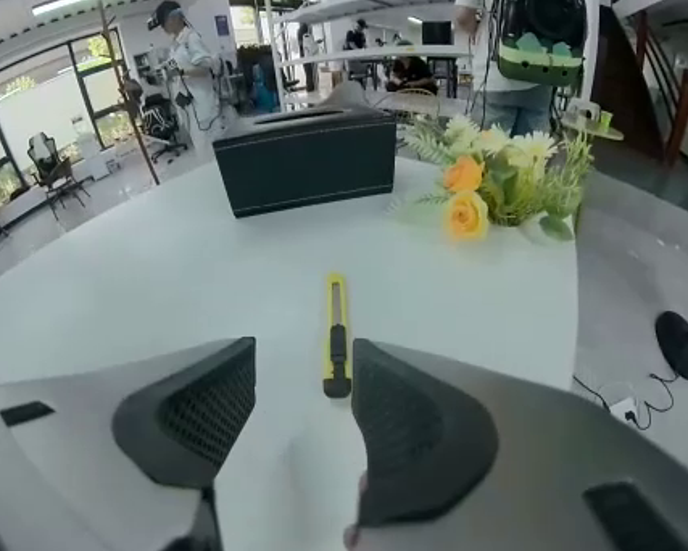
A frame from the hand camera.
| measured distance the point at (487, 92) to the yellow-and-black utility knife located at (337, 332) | 116.0cm |
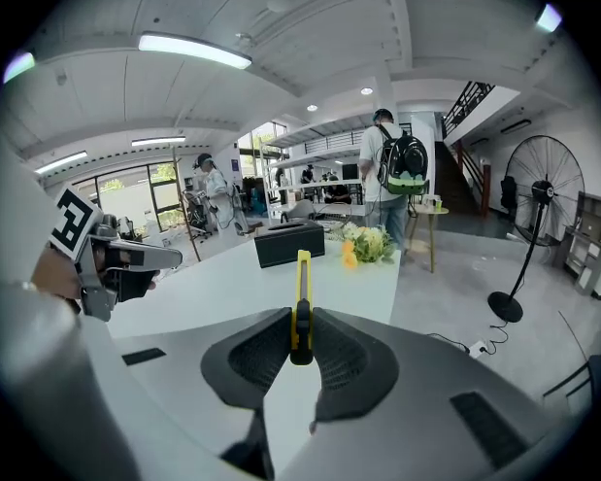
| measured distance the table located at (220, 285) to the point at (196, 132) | 470.2cm |
